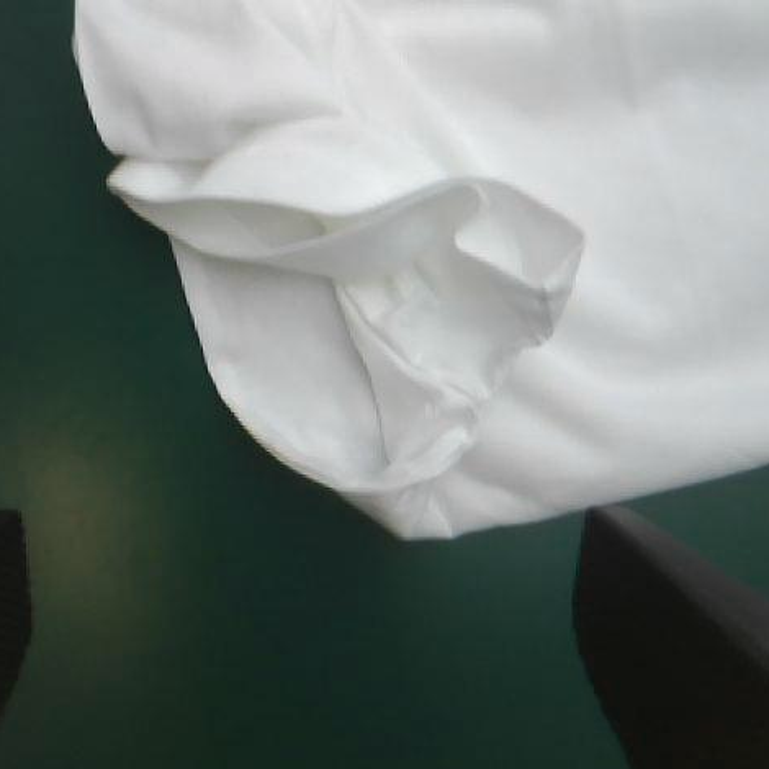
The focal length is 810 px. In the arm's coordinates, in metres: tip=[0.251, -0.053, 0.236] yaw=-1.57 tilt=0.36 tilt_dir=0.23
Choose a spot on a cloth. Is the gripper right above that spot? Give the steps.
Cloth: at (377, 179)
Going straight down, the gripper lands at: (342, 437)
Gap right in the image ≈ 0.013 m
Gap up in the image ≈ 0.081 m
Image right, in the arm's axes = (cos(yaw), sin(yaw)) = (cos(-1.57), sin(-1.57)) = (0.001, -1.000)
Image up, in the arm's axes = (-sin(yaw), cos(yaw)) = (1.000, 0.001)
Move = gap right * image right + gap up * image up = 0.013 * (0.001, -1.000) + 0.081 * (1.000, 0.001) = (0.081, -0.013) m
Target = tip + move = (0.251, -0.053) + (0.081, -0.013) = (0.332, -0.066) m
Distance to move = sqrt(0.081^2 + (-0.013)^2) = 0.082 m
Lined up (within 0.02 m)? 0.082 >= 0.02, so no
